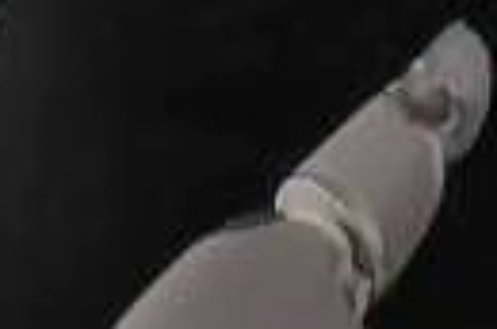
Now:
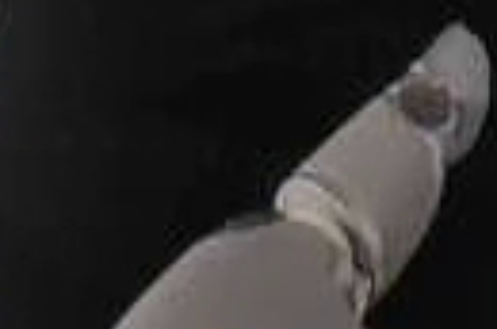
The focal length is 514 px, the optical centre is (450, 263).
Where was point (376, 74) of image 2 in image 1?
[377, 73]
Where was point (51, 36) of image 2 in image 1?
[55, 37]
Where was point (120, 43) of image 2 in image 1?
[124, 43]
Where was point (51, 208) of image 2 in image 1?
[56, 209]
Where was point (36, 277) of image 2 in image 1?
[41, 279]
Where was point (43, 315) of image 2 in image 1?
[49, 317]
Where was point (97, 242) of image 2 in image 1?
[102, 243]
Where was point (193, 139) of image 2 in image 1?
[197, 138]
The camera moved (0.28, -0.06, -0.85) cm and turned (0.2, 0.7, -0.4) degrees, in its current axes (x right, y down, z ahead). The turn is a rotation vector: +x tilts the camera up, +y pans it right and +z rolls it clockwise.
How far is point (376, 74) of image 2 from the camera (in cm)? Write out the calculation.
Same point in image 1: (377, 73)
Lens distortion: too large to triangulate
Depth by eye ≈ 85.2 cm
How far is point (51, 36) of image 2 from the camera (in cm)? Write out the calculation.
Same point in image 1: (55, 37)
Lens distortion: too large to triangulate
Depth by eye ≈ 108.3 cm
